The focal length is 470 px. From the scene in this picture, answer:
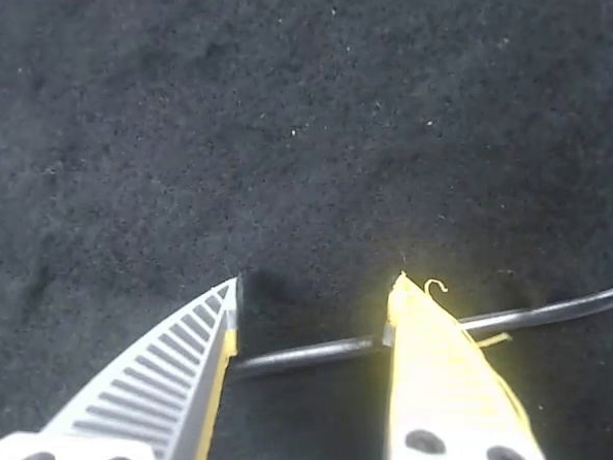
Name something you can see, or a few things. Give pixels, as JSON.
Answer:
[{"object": "black cable", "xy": [299, 355]}]

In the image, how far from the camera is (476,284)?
0.123 meters

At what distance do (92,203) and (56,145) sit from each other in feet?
0.058

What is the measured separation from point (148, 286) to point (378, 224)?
0.207 feet

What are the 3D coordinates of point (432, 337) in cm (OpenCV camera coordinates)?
(2.6, 2.2, 9.9)

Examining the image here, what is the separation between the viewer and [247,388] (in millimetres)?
128

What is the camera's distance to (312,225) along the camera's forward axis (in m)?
0.123

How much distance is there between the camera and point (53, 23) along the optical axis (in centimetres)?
11.8

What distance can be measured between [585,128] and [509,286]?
43 millimetres

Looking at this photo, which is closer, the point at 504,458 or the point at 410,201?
the point at 504,458

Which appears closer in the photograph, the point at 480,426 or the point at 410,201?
the point at 480,426

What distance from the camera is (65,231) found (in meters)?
0.123

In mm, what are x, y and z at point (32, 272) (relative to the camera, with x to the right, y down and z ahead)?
(-73, 11, 123)

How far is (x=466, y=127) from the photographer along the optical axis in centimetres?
11.9

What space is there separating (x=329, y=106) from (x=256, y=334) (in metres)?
0.063

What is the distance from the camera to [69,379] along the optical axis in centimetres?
12.7

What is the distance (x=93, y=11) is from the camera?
118mm
